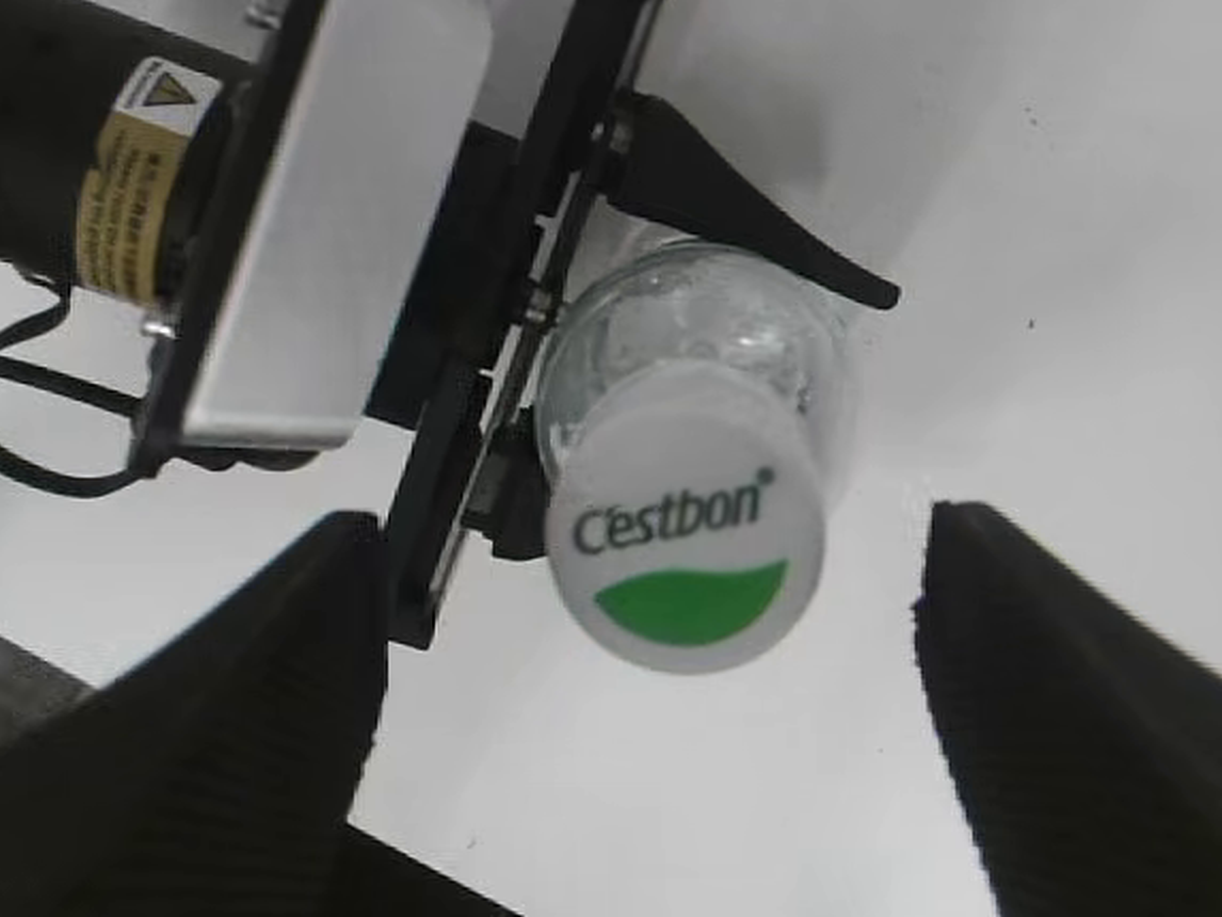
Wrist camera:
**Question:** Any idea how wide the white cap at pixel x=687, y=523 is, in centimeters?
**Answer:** ~3.0 centimeters.

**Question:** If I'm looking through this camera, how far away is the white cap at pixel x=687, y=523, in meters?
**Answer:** ~0.112 meters.

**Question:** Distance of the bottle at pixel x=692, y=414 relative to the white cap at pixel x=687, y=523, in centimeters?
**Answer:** ~1.2 centimeters.

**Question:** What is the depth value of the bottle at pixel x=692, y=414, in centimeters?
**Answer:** ~11.5 centimeters.

